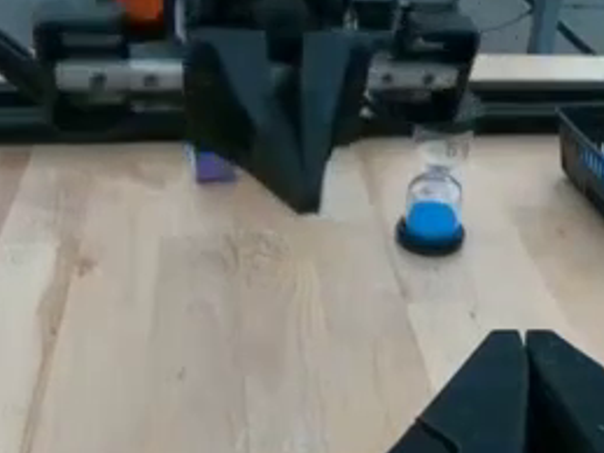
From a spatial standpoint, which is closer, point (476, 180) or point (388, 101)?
point (388, 101)

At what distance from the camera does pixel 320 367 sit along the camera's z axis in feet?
1.318

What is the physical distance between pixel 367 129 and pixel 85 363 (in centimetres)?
29.9

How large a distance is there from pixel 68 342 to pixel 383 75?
0.216 metres

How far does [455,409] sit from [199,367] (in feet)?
1.106

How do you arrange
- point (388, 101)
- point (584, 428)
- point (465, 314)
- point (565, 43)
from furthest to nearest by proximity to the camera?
point (565, 43) → point (465, 314) → point (388, 101) → point (584, 428)

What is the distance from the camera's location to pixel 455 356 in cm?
40.6

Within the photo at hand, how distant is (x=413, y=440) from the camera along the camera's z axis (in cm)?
7.1

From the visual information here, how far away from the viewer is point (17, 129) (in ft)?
1.950

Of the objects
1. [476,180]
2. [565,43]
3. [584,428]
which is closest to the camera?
[584,428]

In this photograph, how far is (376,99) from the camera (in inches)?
14.37

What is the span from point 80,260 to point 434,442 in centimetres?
43.4

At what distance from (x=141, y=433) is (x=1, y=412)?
0.067m

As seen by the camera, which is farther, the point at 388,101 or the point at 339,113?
the point at 388,101

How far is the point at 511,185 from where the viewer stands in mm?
558

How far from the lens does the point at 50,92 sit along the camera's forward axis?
1.050 feet

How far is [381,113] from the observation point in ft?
1.226

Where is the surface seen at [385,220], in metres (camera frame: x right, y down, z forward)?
(0.059, -0.004, 0.518)

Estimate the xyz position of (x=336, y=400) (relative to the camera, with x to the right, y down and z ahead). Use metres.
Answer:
(0.019, 0.087, 0.381)

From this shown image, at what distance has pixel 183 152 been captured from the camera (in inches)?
23.32

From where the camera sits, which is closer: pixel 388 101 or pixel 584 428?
pixel 584 428

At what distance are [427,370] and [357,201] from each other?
17.0cm

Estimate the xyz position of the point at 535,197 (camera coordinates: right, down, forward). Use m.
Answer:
(0.174, -0.022, 0.546)
